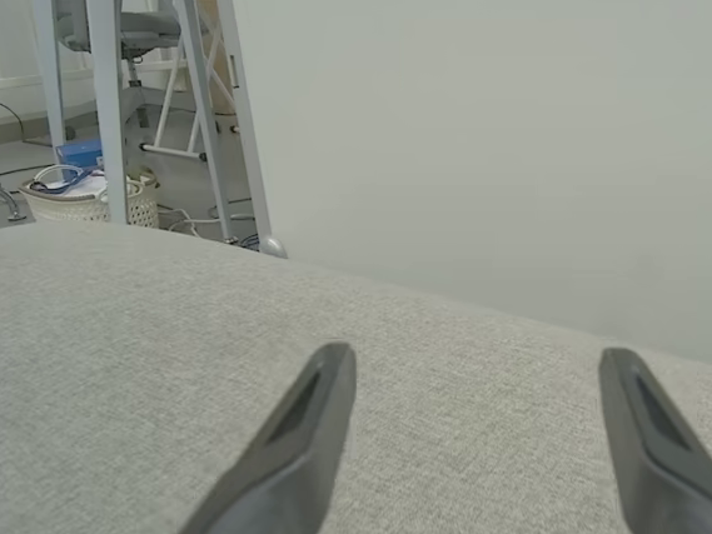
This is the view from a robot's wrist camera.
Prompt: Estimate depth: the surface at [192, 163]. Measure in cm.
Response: 237.3 centimetres

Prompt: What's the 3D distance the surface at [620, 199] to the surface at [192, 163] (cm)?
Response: 208.4 centimetres

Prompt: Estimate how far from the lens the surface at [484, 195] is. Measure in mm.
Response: 561 millimetres

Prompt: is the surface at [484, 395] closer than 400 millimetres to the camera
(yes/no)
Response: yes

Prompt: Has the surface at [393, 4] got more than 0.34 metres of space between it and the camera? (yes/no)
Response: yes

